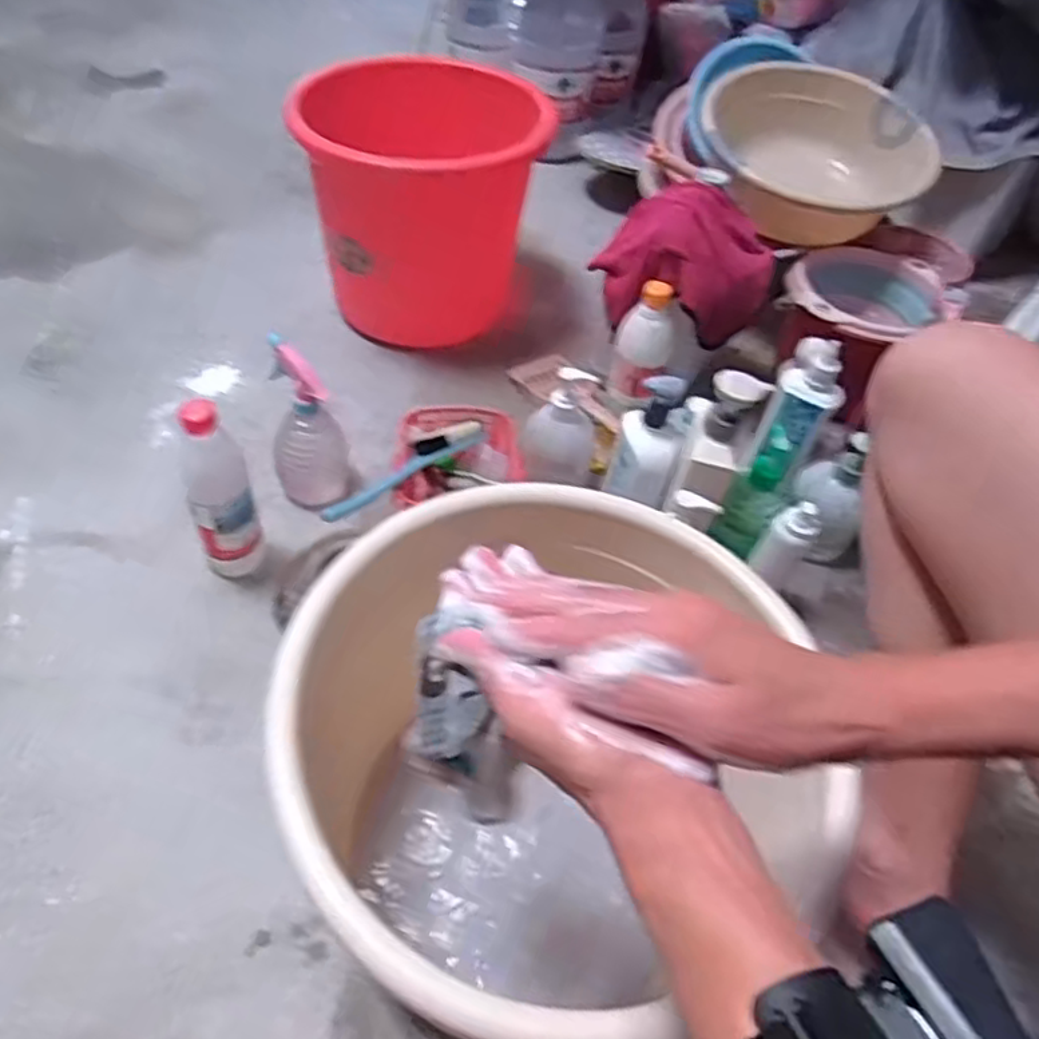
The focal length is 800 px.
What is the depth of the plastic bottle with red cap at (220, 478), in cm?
79.6
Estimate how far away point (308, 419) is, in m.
0.860
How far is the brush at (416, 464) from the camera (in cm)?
89.1
